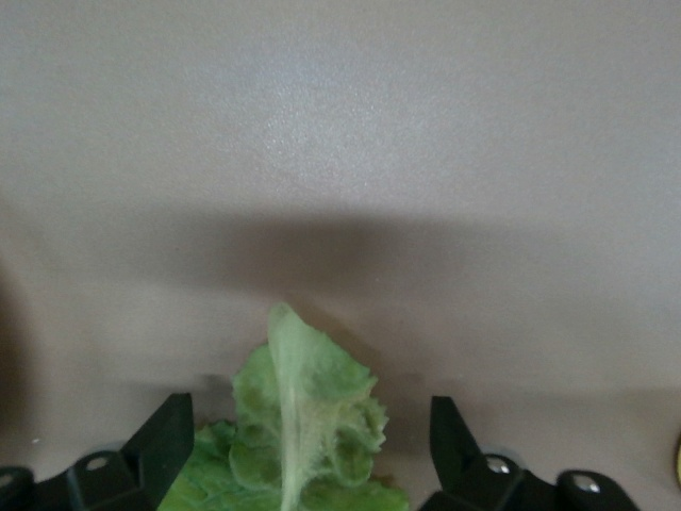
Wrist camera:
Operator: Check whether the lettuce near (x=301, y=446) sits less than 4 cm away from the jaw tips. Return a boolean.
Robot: True
